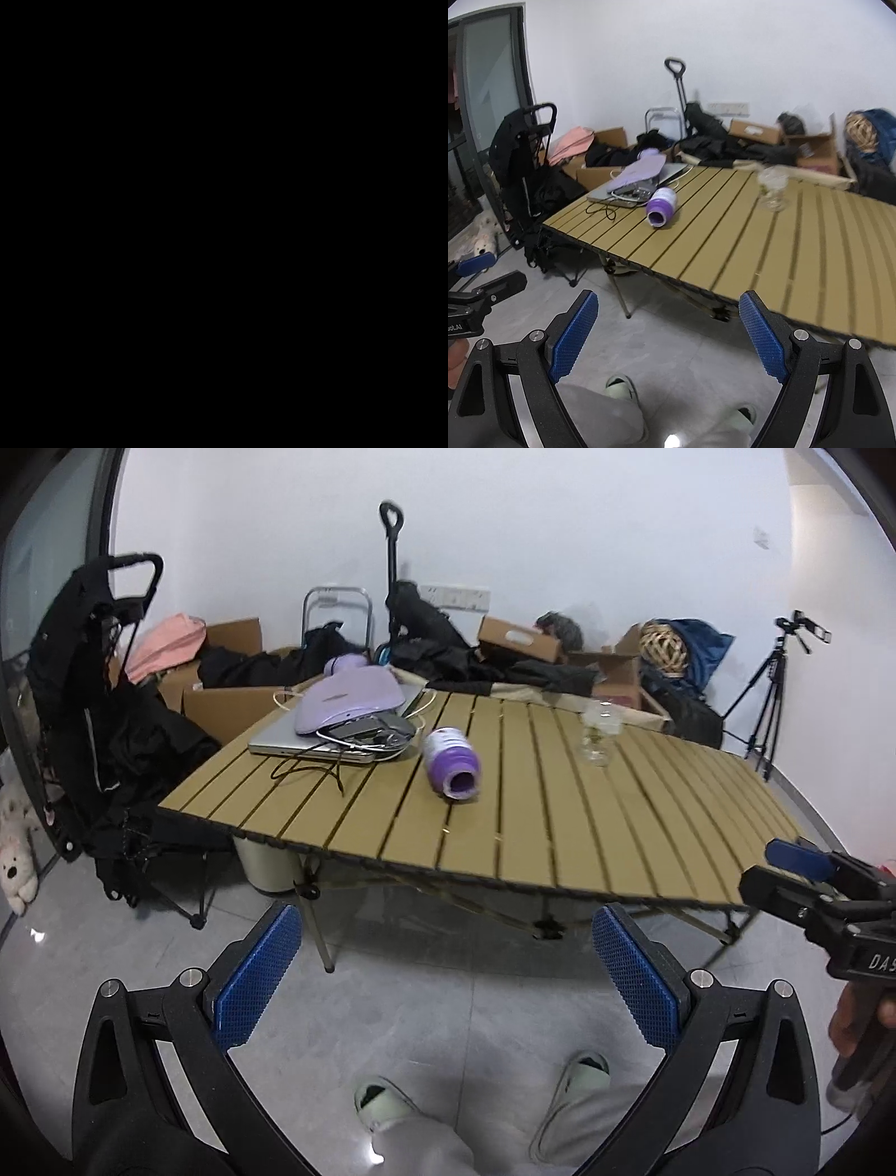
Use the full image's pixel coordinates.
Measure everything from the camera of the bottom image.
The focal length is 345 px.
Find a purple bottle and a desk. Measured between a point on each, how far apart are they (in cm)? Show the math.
Purple bottle: pixel (451, 763), depth ≈ 39.1 cm
Desk: pixel (616, 829), depth ≈ 40.0 cm
Difference across the image ≈ 22.5 cm
Depth difference = 40.0 − 39.1 = 0.9 cm
Straight-line distance = √(difference across the image² + depth difference²) = √(22.5² + 0.9²) = 22.5 cm
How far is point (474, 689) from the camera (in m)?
0.790
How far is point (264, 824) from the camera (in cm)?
36.6
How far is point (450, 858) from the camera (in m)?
0.347
